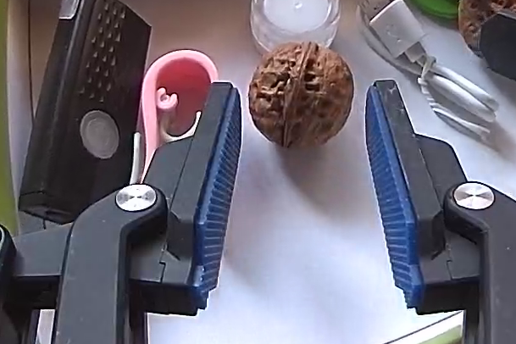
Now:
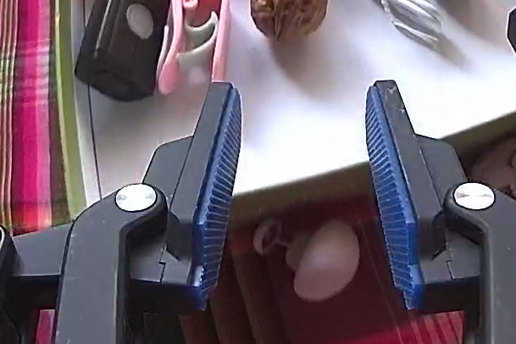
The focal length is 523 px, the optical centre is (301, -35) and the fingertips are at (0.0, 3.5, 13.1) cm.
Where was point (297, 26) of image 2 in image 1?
[314, 135]
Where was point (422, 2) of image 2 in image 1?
[472, 87]
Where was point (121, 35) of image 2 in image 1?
[75, 155]
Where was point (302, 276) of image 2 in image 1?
out of view
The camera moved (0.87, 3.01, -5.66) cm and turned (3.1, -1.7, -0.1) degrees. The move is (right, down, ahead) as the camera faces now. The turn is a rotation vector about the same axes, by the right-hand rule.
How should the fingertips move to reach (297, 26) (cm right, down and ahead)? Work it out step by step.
Match in image 1: (314, 135)
Lens distortion: small
Without the rotation = (314, 135) rotated by (-3.1, 1.7, 0.1) degrees = (330, 167)
Disparity in y = 167 − 26 = 141 px
Pixels from centre = 167 − (-35) = 202 px
Depth = (focal length × move down − pixels from centre × move ahead) ÷ disparity = (523 × 3.01 − 202 × (-5.66)) ÷ 141 = (1574.23 − (-1143.32)) ÷ 141 = 2717.55 ÷ 141 = 19.3 cm
Right of the camera = (x − centre x) × depth ÷ focal length = (297 − 301) × 19.3 ÷ 523 = -0.1 cm
Down from the camera = (y − centre y) × depth ÷ focal length = (26 − (-35)) × 19.3 ÷ 523 = 2.3 cm
Offset = (right, down, depth) − fingertips = (-0.1, 2.3, 19.3) − (0.0, 3.5, 13.1) = (-0.1, -1.2, 6.2) cm
Is that point where the fingertips would close? no
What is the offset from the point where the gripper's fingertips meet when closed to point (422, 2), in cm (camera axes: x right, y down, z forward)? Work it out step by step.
Match in image 1: (472, 87)
Lens distortion: large, but it has little effect on this depth
Without the rotation = (472, 87) rotated by (-3.1, 1.7, 0.1) degrees = (492, 119)
Disparity in y = 119 − 2 = 117 px
Pixels from centre = 119 − (-35) = 154 px
Depth = (focal length × move down − pixels from centre × move ahead) ÷ disparity = (523 × 3.01 − 154 × (-5.66)) ÷ 117 = (1574.23 − (-871.64)) ÷ 117 = 2445.87 ÷ 117 = 20.9 cm
Right of the camera = (x − centre x) × depth ÷ focal length = (422 − 301) × 20.9 ÷ 523 = 4.8 cm
Down from the camera = (y − centre y) × depth ÷ focal length = (2 − (-35)) × 20.9 ÷ 523 = 1.5 cm
Offset = (right, down, depth) − fingertips = (4.8, 1.5, 20.9) − (0.0, 3.5, 13.1) = (4.8, -2.0, 7.8) cm
Is that point where the fingertips would close? no
